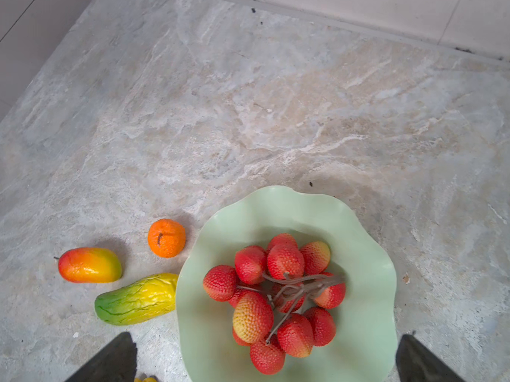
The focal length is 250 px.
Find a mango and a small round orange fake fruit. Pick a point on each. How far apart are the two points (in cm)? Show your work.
Mango: at (84, 264), depth ~ 33.2 cm
Small round orange fake fruit: at (167, 232), depth ~ 32.8 cm
Offset across the image ~ 11.7 cm
Depth offset = 33.2 - 32.8 = 0.4 cm
Total distance = sqrt(offset across the image**2 + depth offset**2) = sqrt(11.7**2 + 0.4**2) = 11.7 cm
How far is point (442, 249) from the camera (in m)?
0.29
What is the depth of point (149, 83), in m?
0.46
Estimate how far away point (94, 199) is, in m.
0.41
